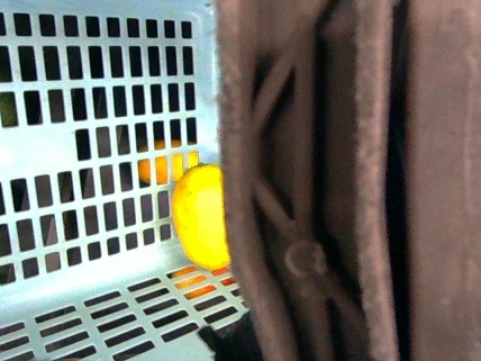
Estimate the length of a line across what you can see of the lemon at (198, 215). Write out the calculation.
True size ≈ 7.7 cm
Edge pixels: (194, 166), (204, 268)
Apparent size = √((204 - 194)² + (268 - 166)²) = 102 px
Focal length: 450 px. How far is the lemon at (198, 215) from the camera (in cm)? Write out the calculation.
Distance from the camera = focal length × true size / apparent size = 450 × 7.7 / 102 = 34.0 cm
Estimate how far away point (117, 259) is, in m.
0.332
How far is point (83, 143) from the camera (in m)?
0.307
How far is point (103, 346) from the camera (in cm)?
26.6
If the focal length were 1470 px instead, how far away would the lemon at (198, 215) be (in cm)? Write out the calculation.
Distance from the camera = focal length × true size / apparent size = 1470 × 7.7 / 102 = 111.0 cm
